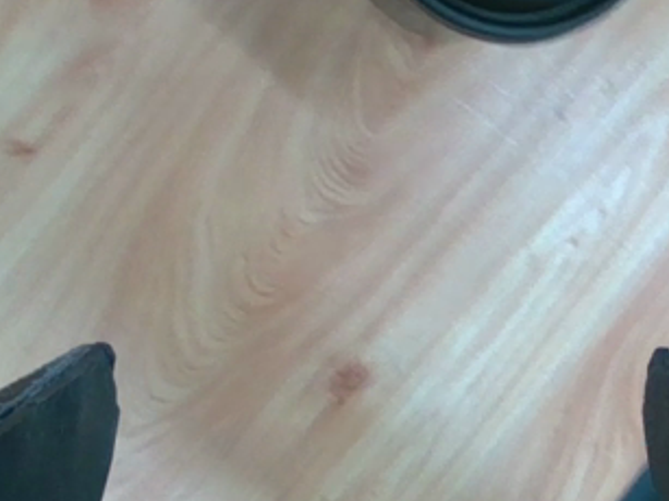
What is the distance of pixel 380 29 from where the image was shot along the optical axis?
34.3 cm

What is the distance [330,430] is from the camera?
1.150 feet

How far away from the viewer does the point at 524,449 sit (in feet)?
1.182

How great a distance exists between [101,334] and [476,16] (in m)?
0.175

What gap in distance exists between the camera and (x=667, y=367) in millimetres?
139

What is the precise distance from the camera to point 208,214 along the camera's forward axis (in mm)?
340

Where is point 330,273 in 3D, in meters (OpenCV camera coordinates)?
(-0.001, 0.008, 0.347)

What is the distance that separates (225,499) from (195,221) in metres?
0.103

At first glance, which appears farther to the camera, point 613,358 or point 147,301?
point 613,358

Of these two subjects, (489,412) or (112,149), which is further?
(489,412)

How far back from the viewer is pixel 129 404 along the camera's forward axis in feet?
1.121

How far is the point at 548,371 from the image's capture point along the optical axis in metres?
0.359

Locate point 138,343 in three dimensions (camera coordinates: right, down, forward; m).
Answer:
(-0.070, 0.033, 0.341)

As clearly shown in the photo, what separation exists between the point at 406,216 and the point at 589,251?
2.88 inches

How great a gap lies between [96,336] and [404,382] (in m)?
0.113

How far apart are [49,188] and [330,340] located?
4.46 inches

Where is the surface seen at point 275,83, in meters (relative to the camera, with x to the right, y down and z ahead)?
(-0.021, -0.060, 0.340)

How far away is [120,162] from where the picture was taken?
33.6 centimetres

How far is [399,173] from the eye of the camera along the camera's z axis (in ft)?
1.140

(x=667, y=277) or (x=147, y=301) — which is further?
(x=667, y=277)

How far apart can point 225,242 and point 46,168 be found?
67mm
